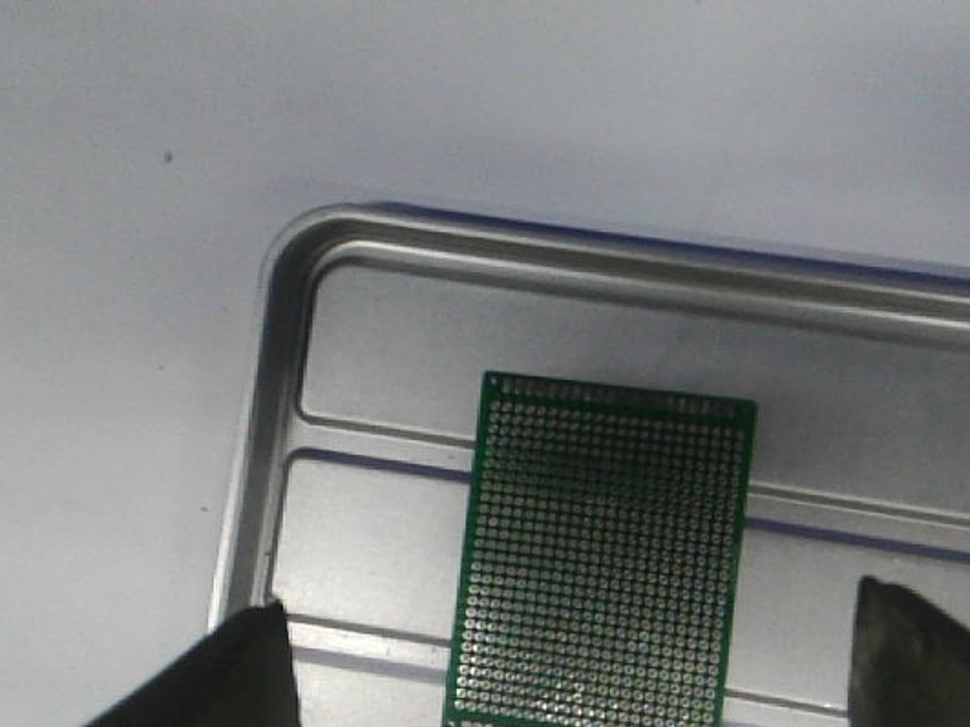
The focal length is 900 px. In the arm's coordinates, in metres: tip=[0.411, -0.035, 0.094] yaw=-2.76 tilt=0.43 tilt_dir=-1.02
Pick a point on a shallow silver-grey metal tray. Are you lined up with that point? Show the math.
Shallow silver-grey metal tray: at (952, 424)
Going straight down, the gripper lands at: (604, 585)
Gap right in the image ≈ 0.075 m
Gap up in the image ≈ 0.034 m
Image right, in the arm's axes = (cos(yaw), sin(yaw)) = (cos(-2.76), sin(-2.76)) = (-0.928, -0.372)
Image up, in the arm's axes = (-sin(yaw), cos(yaw)) = (0.372, -0.928)
Move = gap right × image right + gap up × image up = 0.075 × (-0.928, -0.372) + 0.034 × (0.372, -0.928) = (-0.057, -0.059) m
New position = tip + move = (0.411, -0.035) + (-0.057, -0.059) = (0.354, -0.094) m
Length of the move = √((-0.057)² + (-0.059)²) = 0.082 m
Lined up (within 0.02 m)? 0.082 ≥ 0.02, so no
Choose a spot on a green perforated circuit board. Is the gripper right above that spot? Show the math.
Green perforated circuit board: at (590, 638)
Going straight down, the gripper lands at: (604, 585)
Gap right in the image ≈ -0.004 m
Gap up in the image ≈ -0.012 m
Image right, in the arm's axes = (cos(yaw), sin(yaw)) = (cos(-2.76), sin(-2.76)) = (-0.928, -0.372)
Image up, in the arm's axes = (-sin(yaw), cos(yaw)) = (0.372, -0.928)
Move = gap right × image right + gap up × image up = -0.004 × (-0.928, -0.372) + (-0.012) × (0.372, -0.928) = (-0.001, 0.013) m
New position = tip + move = (0.411, -0.035) + (-0.001, 0.013) = (0.410, -0.022) m
Length of the move = √((-0.001)² + 0.013²) = 0.013 m
Lined up (within 0.02 m)? 0.013 < 0.02, so yes
